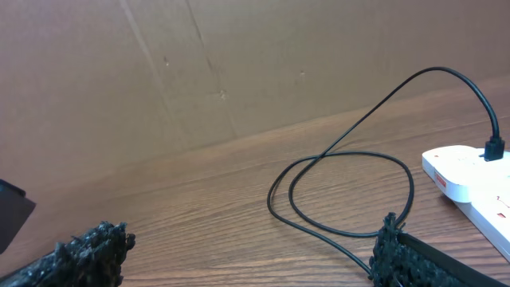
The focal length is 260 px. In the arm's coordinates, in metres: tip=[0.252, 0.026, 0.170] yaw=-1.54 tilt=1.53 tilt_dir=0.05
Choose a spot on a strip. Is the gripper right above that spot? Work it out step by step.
Strip: pixel (470, 179)
Where the gripper would land: below the image
Offset right in the image ≈ 0.182 m
Offset up in the image ≈ 0.142 m
Image right, in the arm's axes = (cos(yaw), sin(yaw)) = (cos(-1.54), sin(-1.54)) = (0.031, -1.000)
Image up, in the arm's axes = (-sin(yaw), cos(yaw)) = (1.000, 0.031)
Move = offset right × image right + offset up × image up = 0.182 × (0.031, -1.000) + 0.142 × (1.000, 0.031) = (0.148, -0.178) m
New position = tip + move = (0.252, 0.026) + (0.148, -0.178) = (0.400, -0.152) m
Distance to move = √(0.148² + (-0.178)²) = 0.231 m
Lined up (within 0.02 m)? 0.231 ≥ 0.02, so no
